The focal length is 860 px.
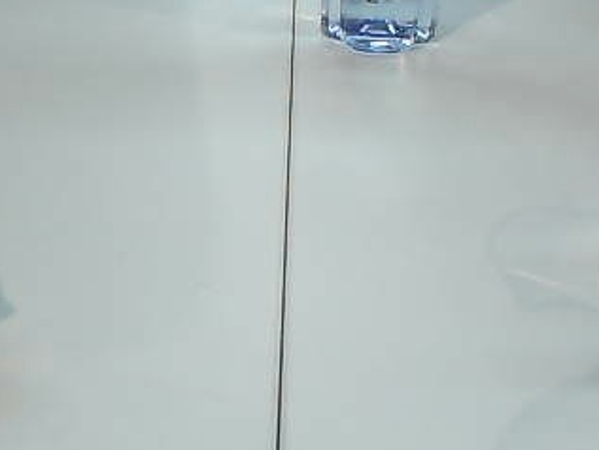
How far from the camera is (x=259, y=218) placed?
1.097 feet

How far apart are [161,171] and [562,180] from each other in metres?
0.168

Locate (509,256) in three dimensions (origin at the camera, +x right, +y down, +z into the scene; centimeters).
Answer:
(7.8, 1.2, 32.1)

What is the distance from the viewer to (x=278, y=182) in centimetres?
35.5

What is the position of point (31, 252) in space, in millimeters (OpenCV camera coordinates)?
(-99, 10, 314)

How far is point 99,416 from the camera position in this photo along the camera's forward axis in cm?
25.4

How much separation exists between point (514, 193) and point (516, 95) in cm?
8.4

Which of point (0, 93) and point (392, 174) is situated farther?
point (0, 93)

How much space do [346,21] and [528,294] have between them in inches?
8.13

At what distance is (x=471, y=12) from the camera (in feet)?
1.629

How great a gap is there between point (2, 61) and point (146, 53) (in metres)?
0.072

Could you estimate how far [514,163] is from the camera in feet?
1.220

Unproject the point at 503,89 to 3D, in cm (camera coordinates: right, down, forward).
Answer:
(9.9, -6.6, 42.5)

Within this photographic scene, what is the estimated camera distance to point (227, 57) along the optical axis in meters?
0.444

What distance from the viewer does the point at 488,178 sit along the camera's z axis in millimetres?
363

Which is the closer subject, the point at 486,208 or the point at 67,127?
the point at 486,208

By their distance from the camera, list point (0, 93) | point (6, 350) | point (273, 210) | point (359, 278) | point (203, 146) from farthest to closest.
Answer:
point (0, 93)
point (203, 146)
point (273, 210)
point (359, 278)
point (6, 350)

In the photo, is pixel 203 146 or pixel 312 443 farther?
pixel 203 146

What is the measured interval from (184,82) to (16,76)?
0.270 feet

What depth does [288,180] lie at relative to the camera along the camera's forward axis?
357 millimetres

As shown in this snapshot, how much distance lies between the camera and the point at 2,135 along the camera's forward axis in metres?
0.377

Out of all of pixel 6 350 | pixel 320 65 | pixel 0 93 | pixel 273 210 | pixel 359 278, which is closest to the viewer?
pixel 6 350

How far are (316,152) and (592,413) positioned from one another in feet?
0.541
